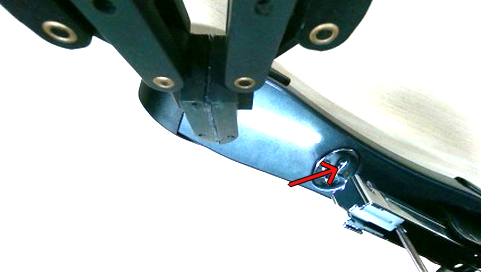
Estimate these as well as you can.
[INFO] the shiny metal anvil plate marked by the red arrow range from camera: 12.6 centimeters
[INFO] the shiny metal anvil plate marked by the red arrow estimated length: 2.6 centimeters
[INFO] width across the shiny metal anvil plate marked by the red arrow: 1.7 centimeters
